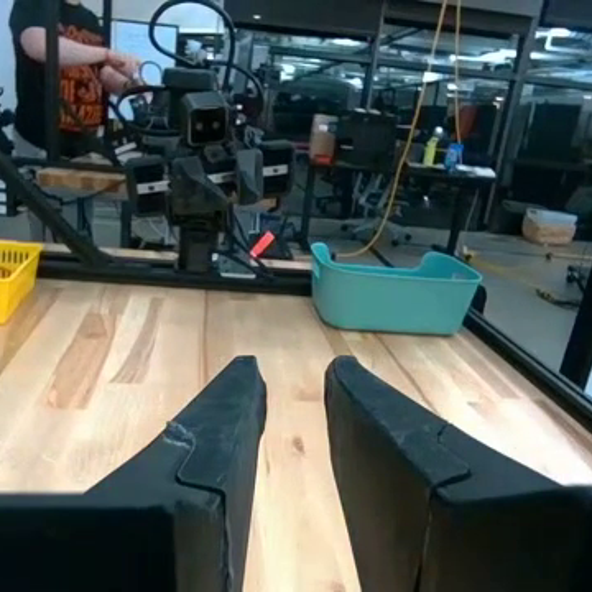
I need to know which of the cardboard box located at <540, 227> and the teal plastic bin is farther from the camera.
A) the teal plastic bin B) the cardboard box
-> B
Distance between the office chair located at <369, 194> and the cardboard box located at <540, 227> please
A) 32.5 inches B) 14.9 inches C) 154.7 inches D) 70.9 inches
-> D
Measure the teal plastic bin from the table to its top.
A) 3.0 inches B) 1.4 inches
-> A
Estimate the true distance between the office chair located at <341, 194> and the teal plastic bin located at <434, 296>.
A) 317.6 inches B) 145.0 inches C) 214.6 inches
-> B
